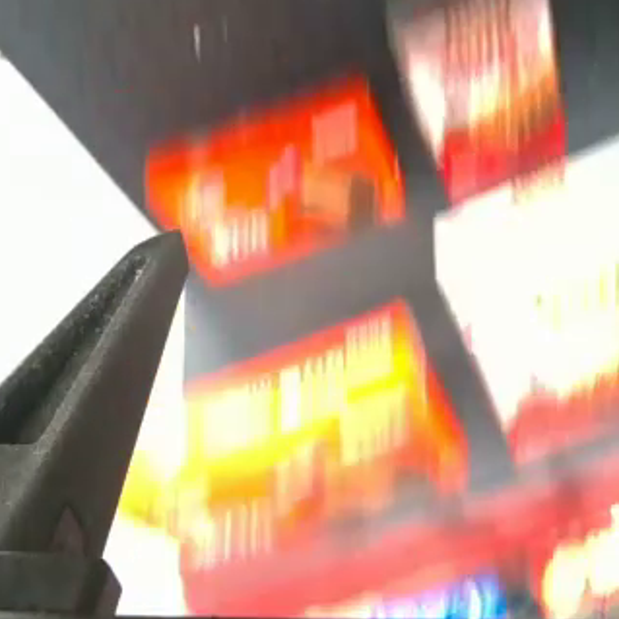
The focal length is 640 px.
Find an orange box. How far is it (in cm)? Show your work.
Pixel: (280, 183)
Opposite edges: (247, 115), (300, 257)
Apparent span = sqrt((300 - 247)^2 + (257 - 115)^2) = 152 px
True span ≈ 11.7 cm
Distance = focal length * true span / apparent span = 640 * 11.7 / 152 = 49.3 cm
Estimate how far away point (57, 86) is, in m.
0.423
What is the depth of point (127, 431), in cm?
10.0
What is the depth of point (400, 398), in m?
0.280
